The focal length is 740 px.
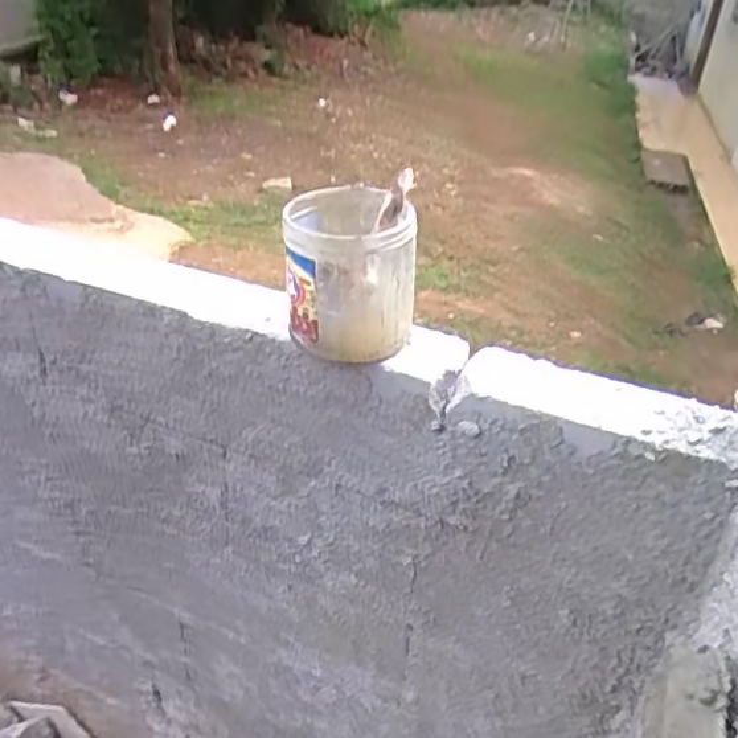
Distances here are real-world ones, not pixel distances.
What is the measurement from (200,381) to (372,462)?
0.246m

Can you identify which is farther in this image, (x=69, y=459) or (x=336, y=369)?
(x=69, y=459)

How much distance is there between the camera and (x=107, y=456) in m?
1.130

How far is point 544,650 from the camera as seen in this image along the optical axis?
0.924m

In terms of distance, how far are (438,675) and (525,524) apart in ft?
1.091

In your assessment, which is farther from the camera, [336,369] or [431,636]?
[431,636]

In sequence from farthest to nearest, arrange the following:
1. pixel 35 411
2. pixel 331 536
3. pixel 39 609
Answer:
1. pixel 39 609
2. pixel 35 411
3. pixel 331 536

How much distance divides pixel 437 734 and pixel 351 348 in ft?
2.182

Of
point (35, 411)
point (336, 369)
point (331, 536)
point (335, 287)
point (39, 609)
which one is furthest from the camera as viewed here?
point (39, 609)

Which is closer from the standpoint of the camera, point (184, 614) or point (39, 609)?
point (184, 614)

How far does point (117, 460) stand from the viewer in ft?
3.678

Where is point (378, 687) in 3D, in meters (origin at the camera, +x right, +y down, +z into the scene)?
(0.015, 0.482, 1.121)

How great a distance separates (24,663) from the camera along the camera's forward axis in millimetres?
1631

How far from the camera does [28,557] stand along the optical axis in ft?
4.534

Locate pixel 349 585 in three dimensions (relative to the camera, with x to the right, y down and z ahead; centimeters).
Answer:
(-2.7, 29.9, 102.3)

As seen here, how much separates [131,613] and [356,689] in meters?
0.435

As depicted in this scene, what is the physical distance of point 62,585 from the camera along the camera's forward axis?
137.0 cm

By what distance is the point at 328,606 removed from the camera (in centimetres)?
107.2

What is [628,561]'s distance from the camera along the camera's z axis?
0.809m

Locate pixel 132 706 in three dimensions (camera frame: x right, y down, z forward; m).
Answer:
(-0.474, 0.678, 1.485)

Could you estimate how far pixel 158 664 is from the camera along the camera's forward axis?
4.459 feet

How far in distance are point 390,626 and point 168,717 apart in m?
0.672

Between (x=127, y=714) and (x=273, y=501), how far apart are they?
2.681 ft
